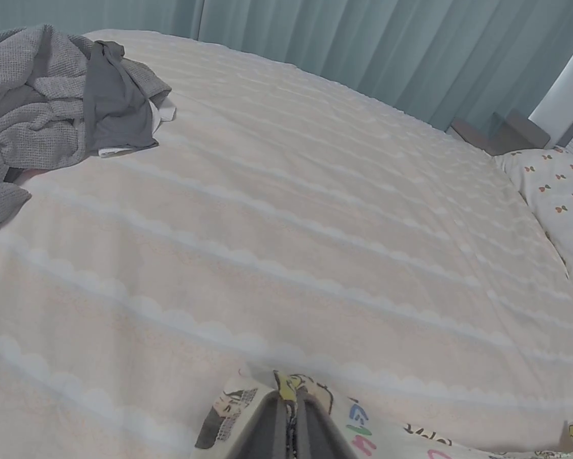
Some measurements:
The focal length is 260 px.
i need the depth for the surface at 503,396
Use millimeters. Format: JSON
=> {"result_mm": 199}
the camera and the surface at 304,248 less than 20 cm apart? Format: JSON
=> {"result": false}
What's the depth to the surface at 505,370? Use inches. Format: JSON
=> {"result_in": 8.8}
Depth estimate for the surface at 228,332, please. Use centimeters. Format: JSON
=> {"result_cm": 18.5}
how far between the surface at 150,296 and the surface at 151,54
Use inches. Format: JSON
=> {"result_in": 28.7}
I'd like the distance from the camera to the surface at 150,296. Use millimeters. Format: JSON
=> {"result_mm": 186}
